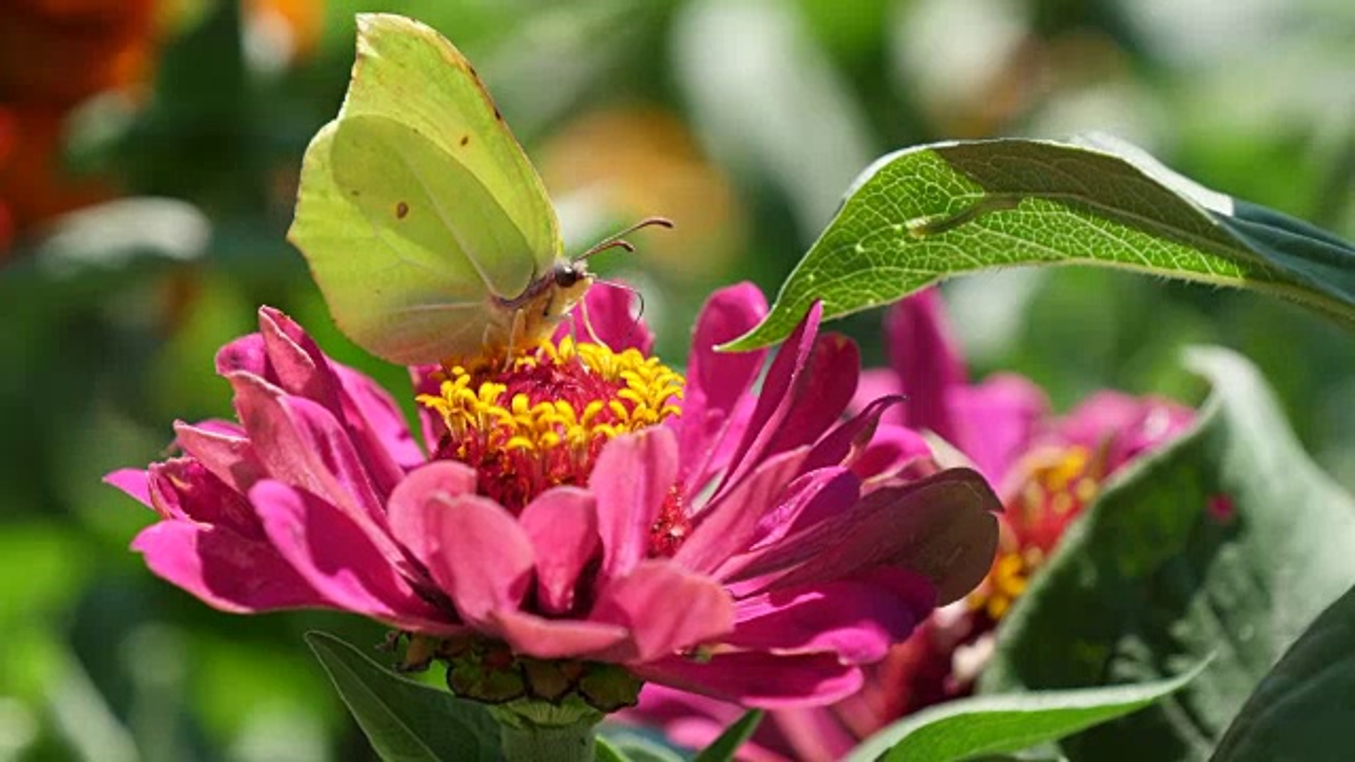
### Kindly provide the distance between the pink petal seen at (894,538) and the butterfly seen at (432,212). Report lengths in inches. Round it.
It's about 2 in.

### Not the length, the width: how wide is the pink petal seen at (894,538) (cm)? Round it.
The pink petal seen at (894,538): about 1 cm.

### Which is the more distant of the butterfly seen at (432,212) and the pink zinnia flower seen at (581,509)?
That's the butterfly.

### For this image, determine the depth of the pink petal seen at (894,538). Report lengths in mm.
Roughly 287 mm.

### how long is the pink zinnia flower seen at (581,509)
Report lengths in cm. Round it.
Somewhere around 7 cm.

